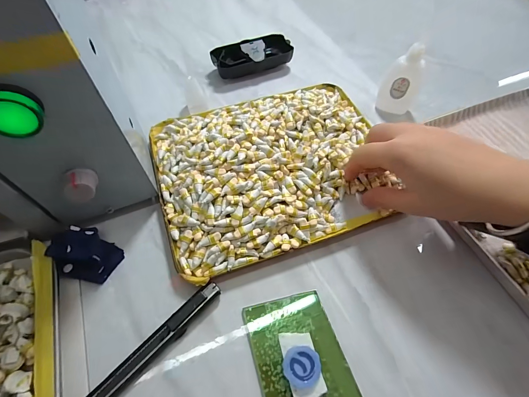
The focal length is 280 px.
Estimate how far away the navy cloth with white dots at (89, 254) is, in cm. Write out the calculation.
Edges: (53, 236), (106, 279)
Physical size ≈ 6.1 cm
Apparent size = √((106 - 53)² + (279 - 236)²) = 68 px
Distance = focal length · physical size / apparent size = 280 · 6.1 / 68 = 25.1 cm
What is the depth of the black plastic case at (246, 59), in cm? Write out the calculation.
Edges: (213, 65), (292, 45)
Physical size ≈ 11.6 cm
Apparent size = √((292 - 213)² + (65 - 45)²) = 81 px
Distance = focal length · physical size / apparent size = 280 · 11.6 / 81 = 40.1 cm
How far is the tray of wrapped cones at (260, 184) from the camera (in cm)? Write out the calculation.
Edges: (160, 204), (371, 127)
Physical size ≈ 23.6 cm
Apparent size = √((371 - 160)² + (204 - 127)²) = 225 px
Distance = focal length · physical size / apparent size = 280 · 23.6 / 225 = 29.4 cm
